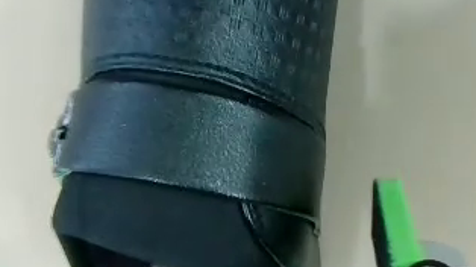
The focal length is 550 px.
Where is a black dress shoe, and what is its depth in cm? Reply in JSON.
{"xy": [191, 152], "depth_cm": 11.8}
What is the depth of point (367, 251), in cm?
22.2
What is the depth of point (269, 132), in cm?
12.7
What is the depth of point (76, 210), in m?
0.12
